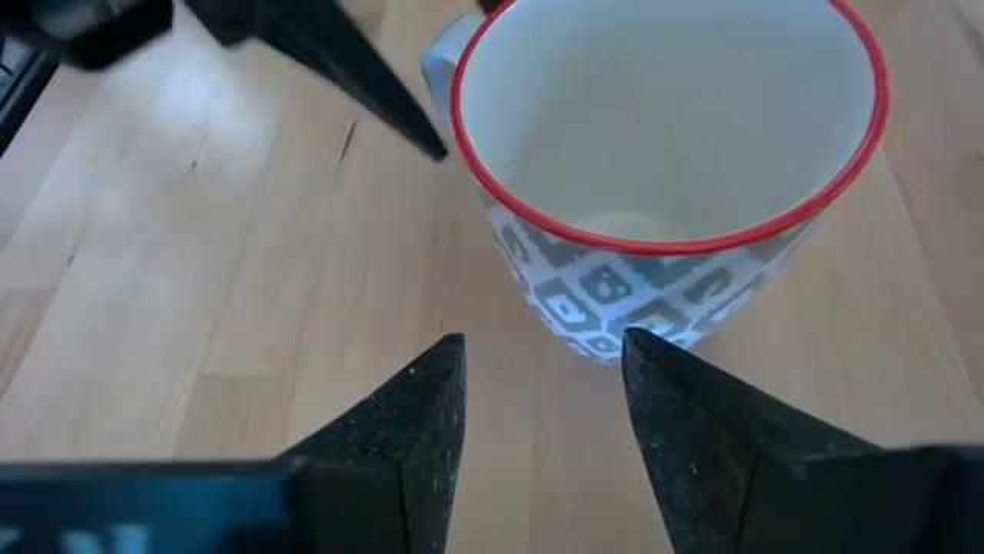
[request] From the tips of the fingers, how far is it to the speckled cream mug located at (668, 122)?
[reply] 87 millimetres
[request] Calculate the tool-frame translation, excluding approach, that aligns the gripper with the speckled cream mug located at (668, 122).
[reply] 42 millimetres to the right, 46 millimetres up
